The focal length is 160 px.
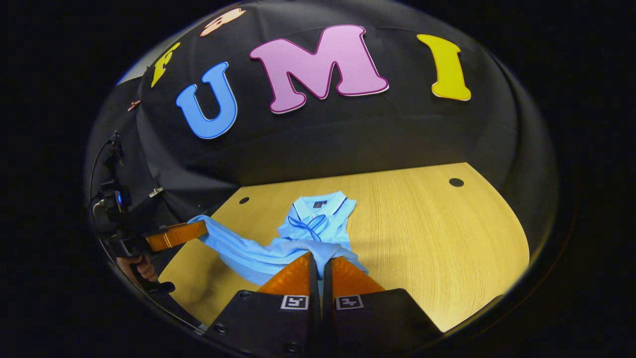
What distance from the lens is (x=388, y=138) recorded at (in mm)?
452

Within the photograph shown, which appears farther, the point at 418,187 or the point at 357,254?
the point at 418,187

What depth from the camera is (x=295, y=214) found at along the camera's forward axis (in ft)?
1.515

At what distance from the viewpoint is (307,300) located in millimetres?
63

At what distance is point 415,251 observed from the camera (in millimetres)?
233

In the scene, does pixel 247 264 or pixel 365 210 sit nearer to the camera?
pixel 247 264

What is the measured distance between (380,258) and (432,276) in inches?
4.37

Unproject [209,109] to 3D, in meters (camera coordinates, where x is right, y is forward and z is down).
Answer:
(-0.390, 0.414, -0.299)

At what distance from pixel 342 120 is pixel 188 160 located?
0.756 m

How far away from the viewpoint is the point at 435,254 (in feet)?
0.675

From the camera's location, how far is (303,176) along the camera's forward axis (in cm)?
62.0

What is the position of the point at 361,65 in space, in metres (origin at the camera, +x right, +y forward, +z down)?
(0.117, 0.307, -0.362)

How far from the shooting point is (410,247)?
0.246 metres

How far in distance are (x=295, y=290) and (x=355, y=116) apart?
47.3cm

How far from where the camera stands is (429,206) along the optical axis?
0.318m

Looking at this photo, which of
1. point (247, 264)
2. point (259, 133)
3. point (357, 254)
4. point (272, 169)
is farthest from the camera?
point (272, 169)

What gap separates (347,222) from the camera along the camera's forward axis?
0.371 m

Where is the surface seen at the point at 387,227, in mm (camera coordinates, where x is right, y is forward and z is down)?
(151, 313, 111)

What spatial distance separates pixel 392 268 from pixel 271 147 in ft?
1.756

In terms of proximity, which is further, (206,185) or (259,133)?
(206,185)

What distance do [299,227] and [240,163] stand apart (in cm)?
41.6

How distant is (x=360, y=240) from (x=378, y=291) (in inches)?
9.76

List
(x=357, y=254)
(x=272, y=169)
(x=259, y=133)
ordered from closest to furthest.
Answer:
1. (x=357, y=254)
2. (x=259, y=133)
3. (x=272, y=169)
